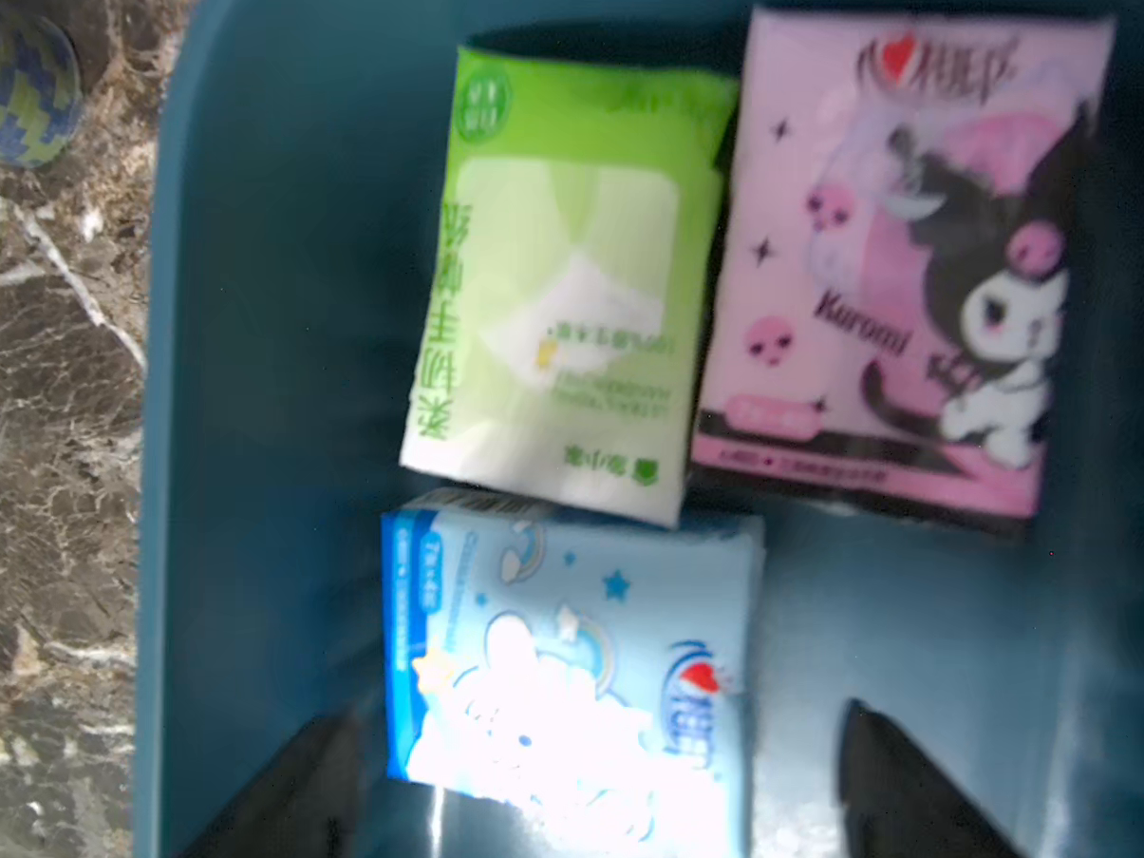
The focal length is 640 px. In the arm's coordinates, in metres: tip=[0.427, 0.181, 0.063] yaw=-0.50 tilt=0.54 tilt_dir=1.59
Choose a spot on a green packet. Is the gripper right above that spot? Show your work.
Green packet: pixel (567, 281)
Spot straight below the gripper: (624, 679)
Gap right in the picture: about -0.008 m
Gap up in the picture: about 0.065 m
Picture right, in the arm's axes = (cos(yaw), sin(yaw)) = (cos(-0.50), sin(-0.50)) = (0.878, -0.479)
Picture up, in the arm's axes = (-sin(yaw), cos(yaw)) = (0.479, 0.878)
Move = gap right * picture right + gap up * picture up = -0.008 * (0.878, -0.479) + 0.065 * (0.479, 0.878) = (0.024, 0.061) m
New position = tip + move = (0.427, 0.181) + (0.024, 0.061) = (0.451, 0.242) m
Length of the move = sqrt(0.024^2 + 0.061^2) = 0.066 m
Lined up (within 0.02 m)? 0.066 >= 0.02, so no
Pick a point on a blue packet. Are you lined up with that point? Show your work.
Blue packet: pixel (577, 605)
Spot straight below the gripper: (624, 679)
Gap right in the picture: about -0.008 m
Gap up in the picture: about 0.011 m
Picture right, in the arm's axes = (cos(yaw), sin(yaw)) = (cos(-0.50), sin(-0.50)) = (0.878, -0.479)
Picture up, in the arm's axes = (-sin(yaw), cos(yaw)) = (0.479, 0.878)
Move = gap right * picture right + gap up * picture up = -0.008 * (0.878, -0.479) + 0.011 * (0.479, 0.878) = (-0.002, 0.013) m
New position = tip + move = (0.427, 0.181) + (-0.002, 0.013) = (0.425, 0.194) m
Length of the move = sqrt((-0.002)^2 + 0.013^2) = 0.013 m
Lined up (within 0.02 m)? 0.013 < 0.02, so yes
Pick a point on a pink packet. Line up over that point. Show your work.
Pink packet: pixel (890, 260)
Spot straight below the gripper: (624, 679)
Gap right in the picture: about 0.041 m
Gap up in the picture: about 0.067 m
Picture right, in the arm's axes = (cos(yaw), sin(yaw)) = (cos(-0.50), sin(-0.50)) = (0.878, -0.479)
Picture up, in the arm's axes = (-sin(yaw), cos(yaw)) = (0.479, 0.878)
Move = gap right * picture right + gap up * picture up = 0.041 * (0.878, -0.479) + 0.067 * (0.479, 0.878) = (0.068, 0.039) m
New position = tip + move = (0.427, 0.181) + (0.068, 0.039) = (0.495, 0.220) m
Length of the move = sqrt(0.068^2 + 0.039^2) = 0.078 m
Already lined up (within 0.02 m)? 0.078 >= 0.02, so no
